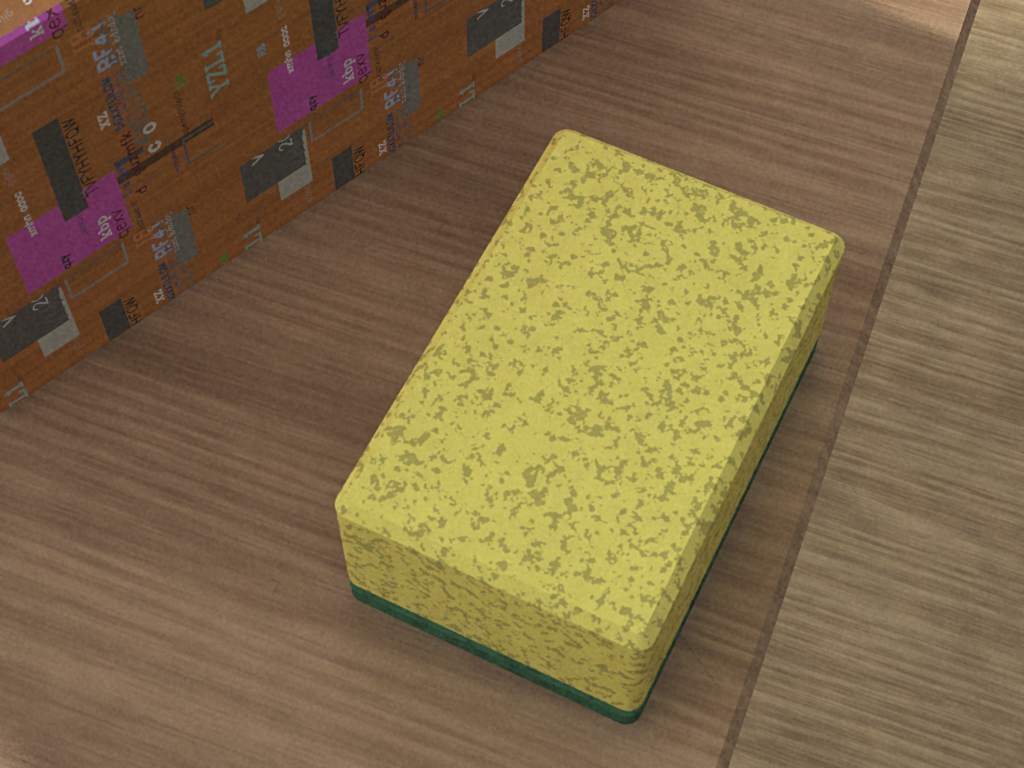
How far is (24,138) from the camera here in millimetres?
293

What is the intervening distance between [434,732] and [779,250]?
0.103 metres

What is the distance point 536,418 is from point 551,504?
1.6cm

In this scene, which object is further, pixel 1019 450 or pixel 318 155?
pixel 1019 450

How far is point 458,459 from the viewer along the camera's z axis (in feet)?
0.974

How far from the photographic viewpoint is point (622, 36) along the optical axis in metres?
0.389

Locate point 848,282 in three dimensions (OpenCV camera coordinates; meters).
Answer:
(0.066, -0.020, 0.359)

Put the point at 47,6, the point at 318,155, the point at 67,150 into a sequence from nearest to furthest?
the point at 47,6, the point at 67,150, the point at 318,155

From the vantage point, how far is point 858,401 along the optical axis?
122.3 centimetres

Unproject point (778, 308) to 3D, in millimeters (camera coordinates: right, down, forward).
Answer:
(46, -13, 311)

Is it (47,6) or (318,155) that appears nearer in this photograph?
(47,6)

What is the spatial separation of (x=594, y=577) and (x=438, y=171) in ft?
0.381

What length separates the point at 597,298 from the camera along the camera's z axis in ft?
1.024

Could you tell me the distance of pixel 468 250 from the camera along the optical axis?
0.362 metres

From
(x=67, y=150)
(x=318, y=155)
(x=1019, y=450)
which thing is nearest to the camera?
(x=67, y=150)

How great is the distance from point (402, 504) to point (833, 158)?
0.438ft

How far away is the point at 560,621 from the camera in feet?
0.942

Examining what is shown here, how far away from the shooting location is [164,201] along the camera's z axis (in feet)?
1.087

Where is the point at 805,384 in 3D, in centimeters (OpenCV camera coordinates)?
(5.6, 0.0, 34.7)

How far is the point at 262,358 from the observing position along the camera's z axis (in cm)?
35.0

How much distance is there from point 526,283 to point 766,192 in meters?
0.077

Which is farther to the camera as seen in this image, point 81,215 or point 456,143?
point 456,143

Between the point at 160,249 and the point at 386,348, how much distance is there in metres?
0.047
